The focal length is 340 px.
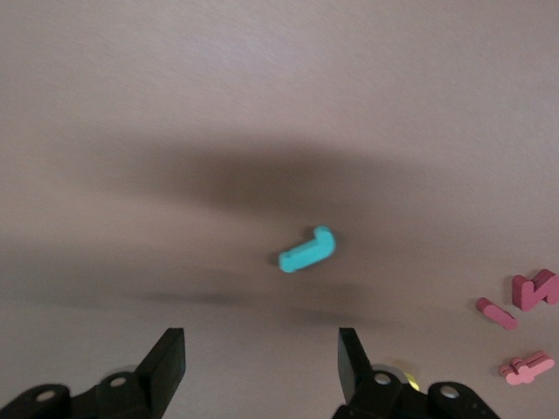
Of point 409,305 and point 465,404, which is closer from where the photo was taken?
point 465,404

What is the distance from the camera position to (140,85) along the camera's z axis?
0.517 ft

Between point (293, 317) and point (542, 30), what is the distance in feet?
0.646

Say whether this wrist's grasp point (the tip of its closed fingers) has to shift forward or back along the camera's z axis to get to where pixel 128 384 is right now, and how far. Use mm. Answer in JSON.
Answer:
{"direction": "back", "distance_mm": 56}

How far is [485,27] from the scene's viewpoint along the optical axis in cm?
16.0

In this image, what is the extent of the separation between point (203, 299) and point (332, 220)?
0.087m

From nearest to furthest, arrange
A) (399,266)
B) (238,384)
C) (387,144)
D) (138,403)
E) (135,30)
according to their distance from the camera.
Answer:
(138,403) → (135,30) → (387,144) → (399,266) → (238,384)

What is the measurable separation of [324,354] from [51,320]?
16.5cm

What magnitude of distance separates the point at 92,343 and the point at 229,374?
8.5 centimetres

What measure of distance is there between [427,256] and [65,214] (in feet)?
0.659

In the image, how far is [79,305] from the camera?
193 millimetres

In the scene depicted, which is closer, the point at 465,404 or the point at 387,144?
the point at 465,404

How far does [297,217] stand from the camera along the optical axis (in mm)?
185

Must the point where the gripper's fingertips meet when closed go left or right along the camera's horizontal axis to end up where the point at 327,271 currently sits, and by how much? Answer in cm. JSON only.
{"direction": "right", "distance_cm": 3.6}

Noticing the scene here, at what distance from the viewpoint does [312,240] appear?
0.189m

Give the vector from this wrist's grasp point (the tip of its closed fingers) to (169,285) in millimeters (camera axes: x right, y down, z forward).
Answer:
(-54, -21, 28)

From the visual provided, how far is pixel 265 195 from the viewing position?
179mm

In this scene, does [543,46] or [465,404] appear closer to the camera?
[465,404]

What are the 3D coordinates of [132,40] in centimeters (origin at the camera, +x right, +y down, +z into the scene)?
(-6.8, -7.8, 15.1)

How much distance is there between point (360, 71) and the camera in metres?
0.162

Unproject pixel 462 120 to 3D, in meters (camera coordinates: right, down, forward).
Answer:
(0.093, -0.048, 0.173)

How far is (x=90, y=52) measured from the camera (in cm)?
15.2

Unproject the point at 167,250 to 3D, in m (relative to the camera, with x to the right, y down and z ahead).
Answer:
(-0.063, 0.020, 0.185)

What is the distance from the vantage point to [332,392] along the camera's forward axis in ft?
0.746

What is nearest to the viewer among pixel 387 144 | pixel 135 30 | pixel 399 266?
pixel 135 30

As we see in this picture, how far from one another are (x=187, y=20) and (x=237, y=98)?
3.9cm

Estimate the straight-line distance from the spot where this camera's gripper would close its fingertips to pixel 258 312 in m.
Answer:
0.039
